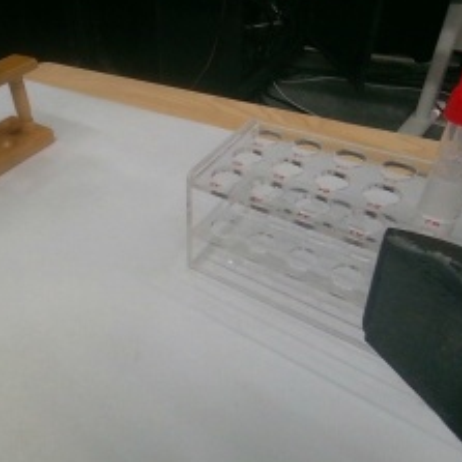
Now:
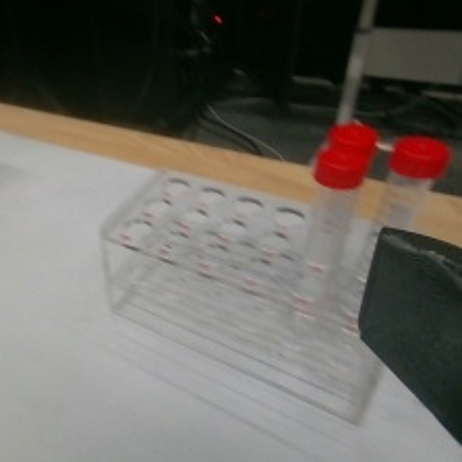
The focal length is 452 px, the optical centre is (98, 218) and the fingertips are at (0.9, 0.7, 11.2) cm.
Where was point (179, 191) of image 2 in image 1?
[270, 143]
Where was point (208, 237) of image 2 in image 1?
[304, 188]
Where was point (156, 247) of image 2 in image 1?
[247, 195]
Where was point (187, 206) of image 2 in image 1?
[280, 157]
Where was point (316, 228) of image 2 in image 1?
[437, 177]
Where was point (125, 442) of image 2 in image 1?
[205, 393]
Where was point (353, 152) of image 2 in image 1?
out of view
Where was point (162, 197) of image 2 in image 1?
[253, 148]
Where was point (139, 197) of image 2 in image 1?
[228, 146]
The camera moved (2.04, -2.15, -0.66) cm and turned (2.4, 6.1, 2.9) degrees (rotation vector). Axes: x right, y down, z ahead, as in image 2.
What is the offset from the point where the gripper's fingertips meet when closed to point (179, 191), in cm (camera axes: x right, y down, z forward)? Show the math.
Same point in image 1: (270, 143)
Lens distortion: small
Corrected for the turn = (270, 143) rotated by (-2.4, -6.1, -2.9) degrees = (213, 157)
Disparity in x = 213 - 179 = 34 px
Pixels from centre = 213 - 98 = 115 px
Depth = (focal length * move right - pixels from centre * move ahead) / disparity = (452 * 2.04 - 115 * (-0.66)) / 34 = (922.08 - (-75.9)) / 34 = 997.98 / 34 = 29.4 cm
Right of the camera = (x - centre x) * depth / focal length = (179 - 98) * 29.4 / 452 = 5.3 cm
Down from the camera = (y - centre y) * depth / focal length = (191 - 218) * 29.4 / 452 = -1.8 cm
Offset = (right, down, depth) - fingertips = (5.3, -1.8, 29.4) - (0.9, 0.7, 11.2) = (4.4, -2.5, 18.2) cm
Between the fingers? no
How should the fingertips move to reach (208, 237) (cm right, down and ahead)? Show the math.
Same point in image 1: (304, 188)
Lens distortion: small
Corrected for the turn = (304, 188) rotated by (-2.4, -6.1, -2.9) degrees = (247, 199)
Disparity in x = 247 - 208 = 39 px
Pixels from centre = 247 - 98 = 149 px
Depth = (focal length * move right - pixels from centre * move ahead) / disparity = (452 * 2.04 - 149 * (-0.66)) / 39 = (922.08 - (-98.34)) / 39 = 1020.42 / 39 = 26.2 cm
Right of the camera = (x - centre x) * depth / focal length = (208 - 98) * 26.2 / 452 = 6.4 cm
Down from the camera = (y - centre y) * depth / focal length = (237 - 218) * 26.2 / 452 = 1.1 cm
Offset = (right, down, depth) - fingertips = (6.4, 1.1, 26.2) - (0.9, 0.7, 11.2) = (5.5, 0.4, 15.0) cm
Between the fingers? no
